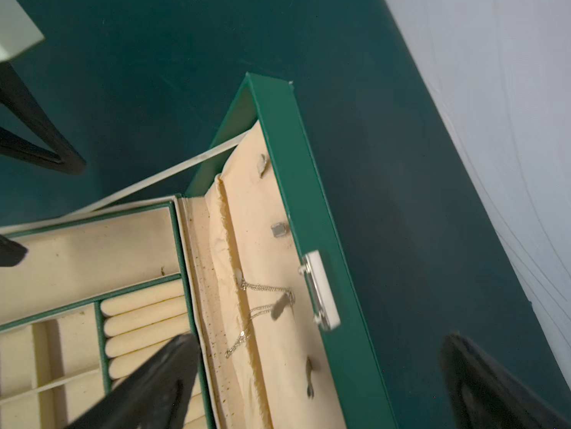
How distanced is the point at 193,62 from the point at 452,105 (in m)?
0.439

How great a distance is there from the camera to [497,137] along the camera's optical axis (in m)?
0.379

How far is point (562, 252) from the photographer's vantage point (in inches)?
13.47

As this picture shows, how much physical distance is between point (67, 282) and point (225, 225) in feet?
0.482

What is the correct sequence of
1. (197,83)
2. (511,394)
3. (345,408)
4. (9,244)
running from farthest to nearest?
(197,83)
(9,244)
(345,408)
(511,394)

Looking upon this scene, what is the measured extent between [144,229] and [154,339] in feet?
0.312

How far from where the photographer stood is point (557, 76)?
294 mm

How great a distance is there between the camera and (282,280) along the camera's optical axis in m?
0.180

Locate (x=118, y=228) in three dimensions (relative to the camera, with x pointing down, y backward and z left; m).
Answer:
(0.012, -0.267, 0.158)

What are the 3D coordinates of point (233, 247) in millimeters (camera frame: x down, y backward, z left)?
(26, -230, 43)

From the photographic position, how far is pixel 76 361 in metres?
0.241

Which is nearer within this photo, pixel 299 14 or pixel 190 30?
pixel 190 30

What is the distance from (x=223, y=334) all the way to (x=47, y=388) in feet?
0.433

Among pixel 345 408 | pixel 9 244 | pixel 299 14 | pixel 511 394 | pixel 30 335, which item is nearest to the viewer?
pixel 511 394

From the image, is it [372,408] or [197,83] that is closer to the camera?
[372,408]

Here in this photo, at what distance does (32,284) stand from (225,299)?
160mm

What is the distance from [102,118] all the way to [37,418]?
11.07 inches

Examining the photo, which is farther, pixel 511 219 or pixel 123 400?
pixel 511 219

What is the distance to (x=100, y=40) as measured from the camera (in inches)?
14.17

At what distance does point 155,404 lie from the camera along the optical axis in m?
0.080

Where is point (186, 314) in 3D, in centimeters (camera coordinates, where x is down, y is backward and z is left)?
(8.7, -25.9, 9.1)

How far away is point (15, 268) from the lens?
247 mm

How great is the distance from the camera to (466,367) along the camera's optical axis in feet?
0.254
